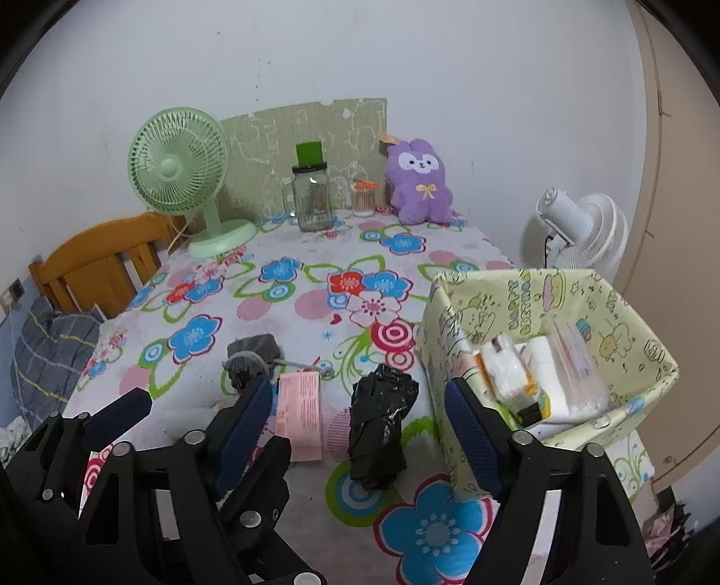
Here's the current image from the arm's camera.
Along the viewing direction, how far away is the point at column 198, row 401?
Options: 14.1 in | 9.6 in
9.6 in
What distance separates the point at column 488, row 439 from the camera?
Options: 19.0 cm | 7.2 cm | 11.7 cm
7.2 cm
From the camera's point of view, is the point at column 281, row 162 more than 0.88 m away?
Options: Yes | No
No
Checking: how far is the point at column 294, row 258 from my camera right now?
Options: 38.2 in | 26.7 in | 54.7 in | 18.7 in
18.7 in
